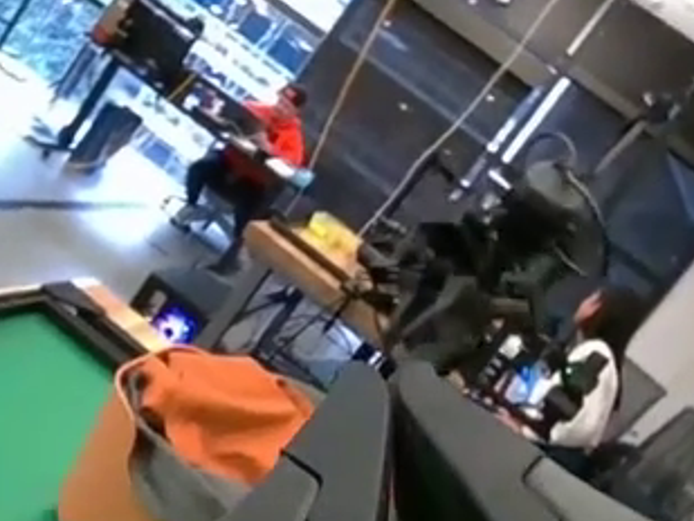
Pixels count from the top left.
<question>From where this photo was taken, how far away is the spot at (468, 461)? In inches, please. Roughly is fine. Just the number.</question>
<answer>3</answer>
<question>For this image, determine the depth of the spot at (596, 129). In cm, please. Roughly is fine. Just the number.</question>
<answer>455</answer>
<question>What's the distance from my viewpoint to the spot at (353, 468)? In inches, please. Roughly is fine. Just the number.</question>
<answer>3</answer>
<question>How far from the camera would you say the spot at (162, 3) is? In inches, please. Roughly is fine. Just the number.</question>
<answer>170</answer>
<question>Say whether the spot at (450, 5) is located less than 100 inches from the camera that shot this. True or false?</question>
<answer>False</answer>
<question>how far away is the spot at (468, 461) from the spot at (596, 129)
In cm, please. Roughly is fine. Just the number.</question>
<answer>480</answer>
